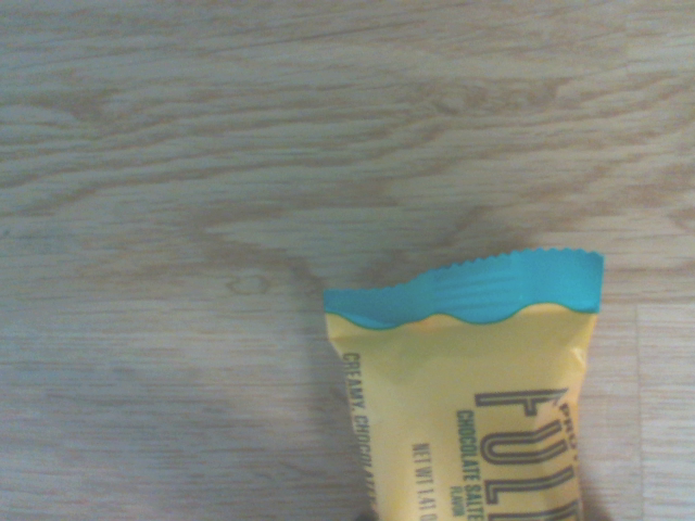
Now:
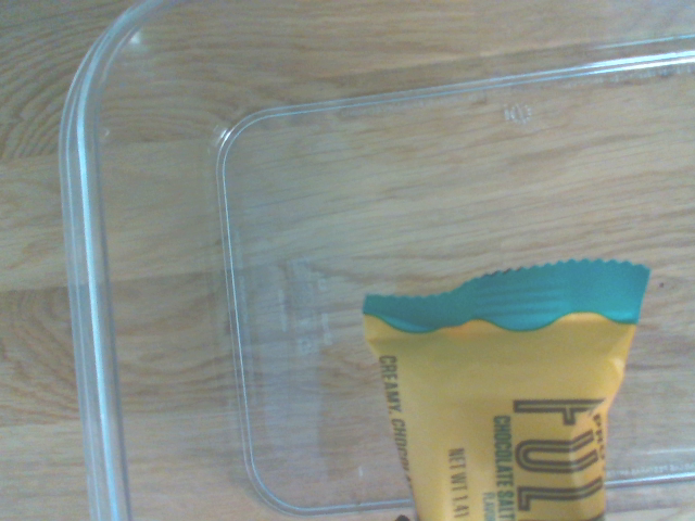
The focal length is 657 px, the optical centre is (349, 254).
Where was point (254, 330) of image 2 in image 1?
out of view
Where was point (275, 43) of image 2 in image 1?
out of view
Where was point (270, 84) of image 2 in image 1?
out of view
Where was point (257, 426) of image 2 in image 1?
out of view
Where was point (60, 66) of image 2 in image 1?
out of view
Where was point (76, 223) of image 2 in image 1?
out of view
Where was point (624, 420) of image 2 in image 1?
out of view
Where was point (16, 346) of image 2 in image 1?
out of view
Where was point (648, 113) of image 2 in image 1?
out of view
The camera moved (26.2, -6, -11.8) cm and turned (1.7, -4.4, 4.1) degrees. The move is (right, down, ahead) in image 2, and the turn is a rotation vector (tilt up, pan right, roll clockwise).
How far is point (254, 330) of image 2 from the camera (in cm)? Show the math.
Match in image 1: out of view, so can't triangulate
Depth ≈ 25.0 cm
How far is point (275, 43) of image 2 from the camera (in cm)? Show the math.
Match in image 1: out of view, so can't triangulate
Depth ≈ 25.6 cm
